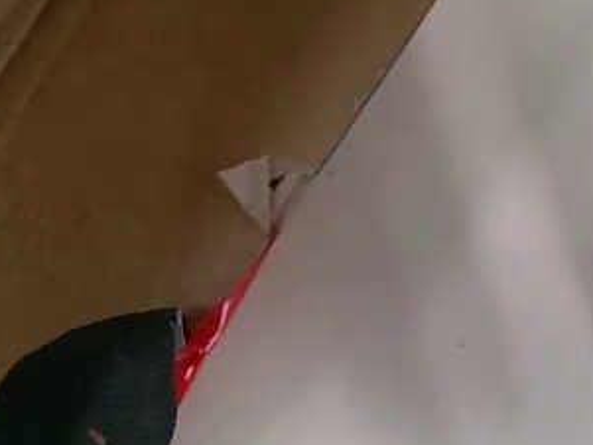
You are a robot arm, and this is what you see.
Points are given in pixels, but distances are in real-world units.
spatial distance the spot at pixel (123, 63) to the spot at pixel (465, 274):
2.5 inches
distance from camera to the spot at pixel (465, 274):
4.3 inches
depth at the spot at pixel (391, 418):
4.3 inches
